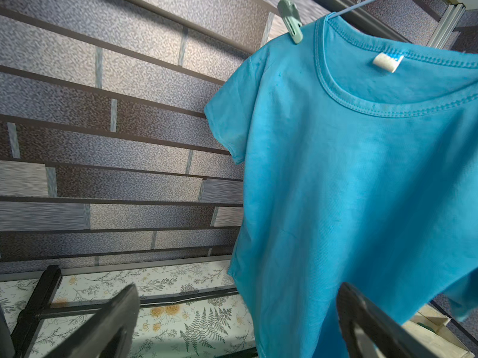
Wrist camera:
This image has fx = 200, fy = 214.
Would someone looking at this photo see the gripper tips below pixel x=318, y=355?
No.
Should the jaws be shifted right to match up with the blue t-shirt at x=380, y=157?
Yes.
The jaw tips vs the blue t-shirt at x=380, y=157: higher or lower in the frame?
Lower.
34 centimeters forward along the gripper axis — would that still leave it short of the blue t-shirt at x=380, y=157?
No.
